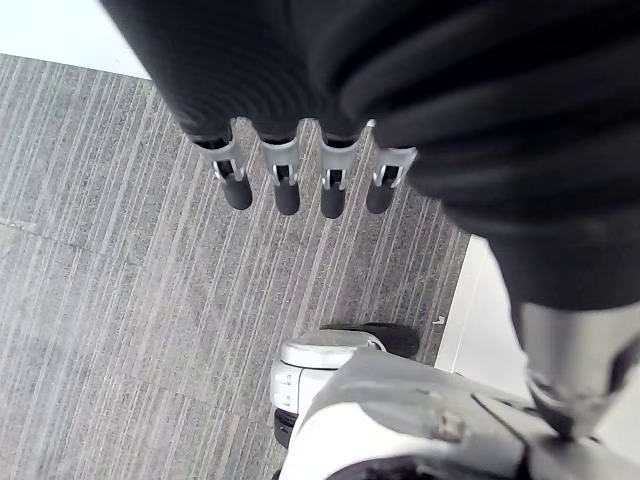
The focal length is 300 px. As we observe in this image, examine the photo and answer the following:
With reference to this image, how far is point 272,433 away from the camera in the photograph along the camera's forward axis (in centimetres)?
58.7

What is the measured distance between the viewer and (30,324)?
64.8 centimetres

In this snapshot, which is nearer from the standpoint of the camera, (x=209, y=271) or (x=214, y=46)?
(x=214, y=46)

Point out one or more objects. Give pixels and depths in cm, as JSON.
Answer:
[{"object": "floor", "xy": [101, 300], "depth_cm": 63.8}]

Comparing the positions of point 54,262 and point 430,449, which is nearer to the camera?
point 430,449

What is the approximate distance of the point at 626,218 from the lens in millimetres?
51

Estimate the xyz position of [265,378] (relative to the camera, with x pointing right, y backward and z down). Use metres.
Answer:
(-0.126, -0.594, 0.255)

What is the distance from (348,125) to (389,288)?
0.509 m

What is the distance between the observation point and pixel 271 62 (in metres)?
0.066

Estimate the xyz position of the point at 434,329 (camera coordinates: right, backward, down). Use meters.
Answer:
(0.200, -0.574, 0.153)

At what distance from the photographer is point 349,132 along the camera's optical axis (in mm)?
119

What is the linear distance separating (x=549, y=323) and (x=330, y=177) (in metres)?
0.132

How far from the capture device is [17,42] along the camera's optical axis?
66.2cm

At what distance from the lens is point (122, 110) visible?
2.191ft

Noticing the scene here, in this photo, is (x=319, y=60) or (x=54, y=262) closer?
(x=319, y=60)

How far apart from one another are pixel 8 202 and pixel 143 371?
19.63 inches

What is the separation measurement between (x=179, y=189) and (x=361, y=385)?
0.637 meters

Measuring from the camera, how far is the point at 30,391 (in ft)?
2.092
